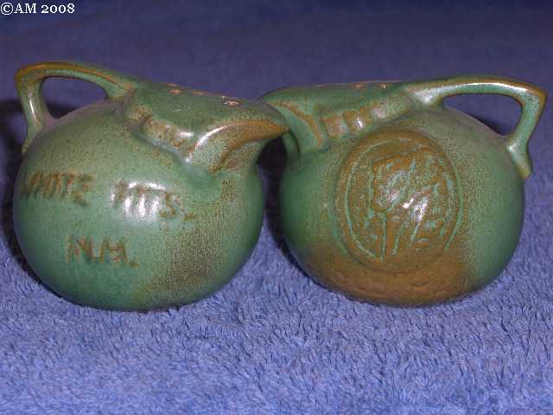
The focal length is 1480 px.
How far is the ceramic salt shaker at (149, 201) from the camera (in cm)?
35.2
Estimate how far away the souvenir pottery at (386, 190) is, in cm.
36.0
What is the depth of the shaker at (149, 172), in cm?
35.2
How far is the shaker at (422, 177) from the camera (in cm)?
36.0
